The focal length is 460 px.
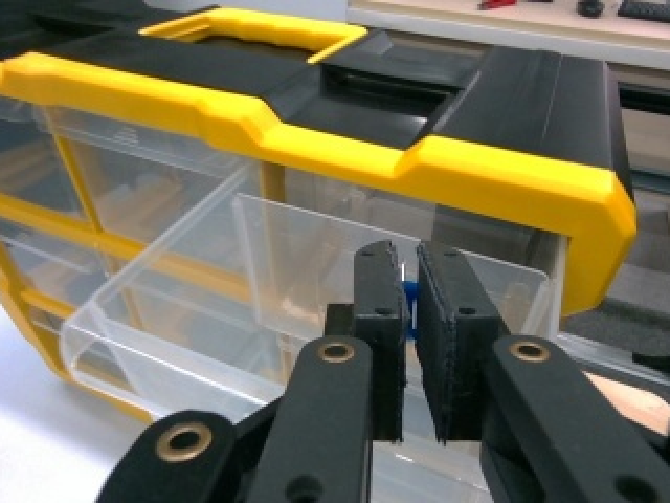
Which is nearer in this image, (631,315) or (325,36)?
(325,36)

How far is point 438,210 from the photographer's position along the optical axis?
0.160 m

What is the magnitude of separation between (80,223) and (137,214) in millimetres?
55

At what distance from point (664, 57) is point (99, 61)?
1231mm

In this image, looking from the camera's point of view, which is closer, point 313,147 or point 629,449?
point 629,449

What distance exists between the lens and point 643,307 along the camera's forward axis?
1.333m

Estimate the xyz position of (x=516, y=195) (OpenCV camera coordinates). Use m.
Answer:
(0.056, -0.017, 0.137)

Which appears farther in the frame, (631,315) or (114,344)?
(631,315)

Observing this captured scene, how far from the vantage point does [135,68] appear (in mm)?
204

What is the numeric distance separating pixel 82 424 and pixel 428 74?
0.411m

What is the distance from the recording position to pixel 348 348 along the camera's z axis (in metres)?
0.072

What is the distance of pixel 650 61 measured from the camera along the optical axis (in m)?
1.013

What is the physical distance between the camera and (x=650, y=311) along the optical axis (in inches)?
52.08

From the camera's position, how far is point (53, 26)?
0.893ft

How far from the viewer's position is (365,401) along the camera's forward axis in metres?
0.060

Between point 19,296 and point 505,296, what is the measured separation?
1.262 ft

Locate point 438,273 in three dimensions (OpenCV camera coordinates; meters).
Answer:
(0.021, 0.004, 0.091)
